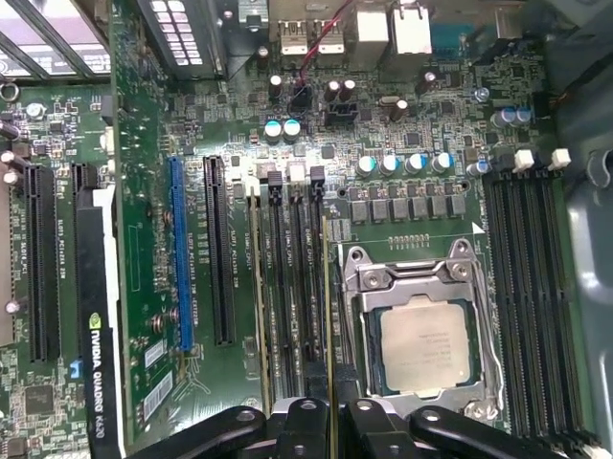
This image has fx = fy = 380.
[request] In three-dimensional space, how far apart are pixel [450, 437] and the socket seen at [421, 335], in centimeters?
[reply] 8.9 cm
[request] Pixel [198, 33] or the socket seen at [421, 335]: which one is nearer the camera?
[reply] pixel [198, 33]
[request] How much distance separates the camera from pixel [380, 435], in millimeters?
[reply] 95 mm
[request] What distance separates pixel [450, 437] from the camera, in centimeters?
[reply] 9.9 cm
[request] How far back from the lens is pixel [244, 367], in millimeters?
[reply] 183 mm
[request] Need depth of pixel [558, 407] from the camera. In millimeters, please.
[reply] 193 mm
